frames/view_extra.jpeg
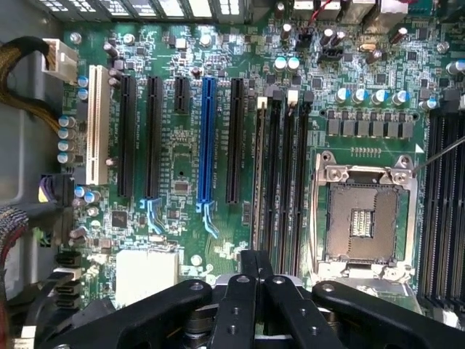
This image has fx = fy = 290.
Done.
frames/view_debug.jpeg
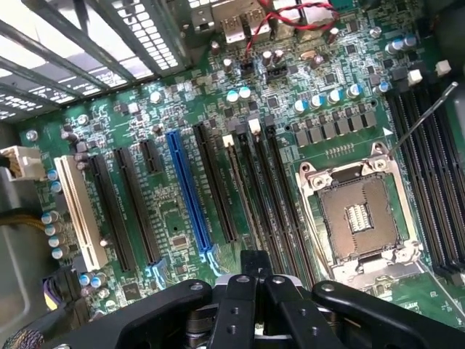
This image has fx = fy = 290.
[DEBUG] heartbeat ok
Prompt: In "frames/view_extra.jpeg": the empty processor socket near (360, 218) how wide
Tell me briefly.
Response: Width-wise, the empty processor socket near (360, 218) comes in at 5 centimeters.

